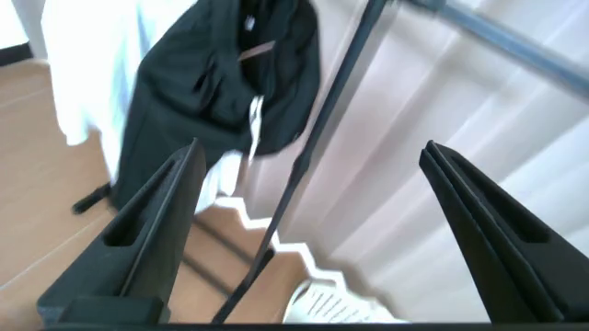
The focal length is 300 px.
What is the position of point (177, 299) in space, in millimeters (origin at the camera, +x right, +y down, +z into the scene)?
(-413, 486, 1074)

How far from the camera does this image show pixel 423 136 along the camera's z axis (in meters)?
0.758

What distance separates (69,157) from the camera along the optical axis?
1.348 meters

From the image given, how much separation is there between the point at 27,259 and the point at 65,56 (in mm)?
916

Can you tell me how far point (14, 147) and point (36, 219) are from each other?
1.340 feet

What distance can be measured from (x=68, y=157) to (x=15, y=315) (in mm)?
667

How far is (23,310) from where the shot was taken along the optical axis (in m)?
0.966

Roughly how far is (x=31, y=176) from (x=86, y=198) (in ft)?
0.835

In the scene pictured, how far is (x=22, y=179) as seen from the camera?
1.233 metres

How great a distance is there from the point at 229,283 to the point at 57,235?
27.04 inches

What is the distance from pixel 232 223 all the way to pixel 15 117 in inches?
45.95

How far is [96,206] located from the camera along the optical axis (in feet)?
4.074

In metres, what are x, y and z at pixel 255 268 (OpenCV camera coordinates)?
(-0.148, 0.430, 1.234)

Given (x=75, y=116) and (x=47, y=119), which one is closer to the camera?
(x=75, y=116)

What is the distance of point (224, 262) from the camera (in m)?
1.206

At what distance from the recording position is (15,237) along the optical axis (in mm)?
1093

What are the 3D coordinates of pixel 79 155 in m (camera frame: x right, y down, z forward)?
(-0.981, -0.045, 1.368)

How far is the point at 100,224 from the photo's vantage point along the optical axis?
3.926 feet

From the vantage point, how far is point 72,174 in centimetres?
130.2

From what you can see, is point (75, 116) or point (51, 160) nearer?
point (75, 116)
